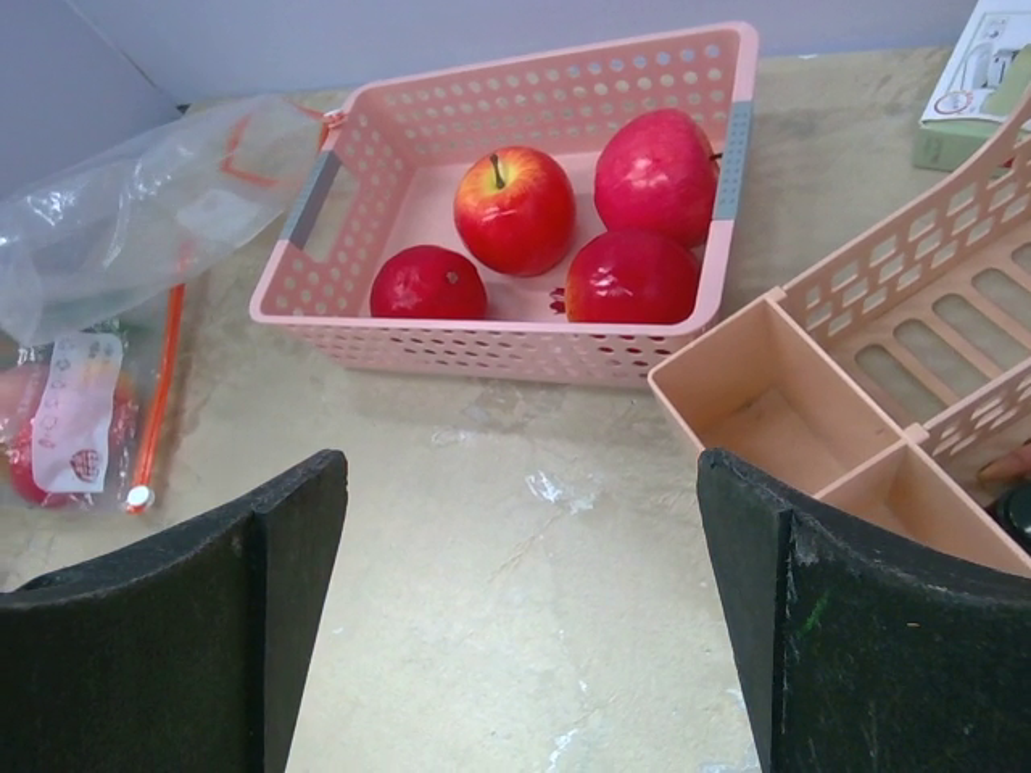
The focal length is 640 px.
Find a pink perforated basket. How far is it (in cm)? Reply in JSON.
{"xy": [377, 197], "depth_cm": 49.5}
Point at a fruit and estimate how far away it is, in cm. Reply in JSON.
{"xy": [513, 197], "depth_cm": 38.3}
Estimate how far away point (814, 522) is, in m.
0.10
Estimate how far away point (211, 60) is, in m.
0.69
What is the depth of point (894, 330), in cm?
32.8
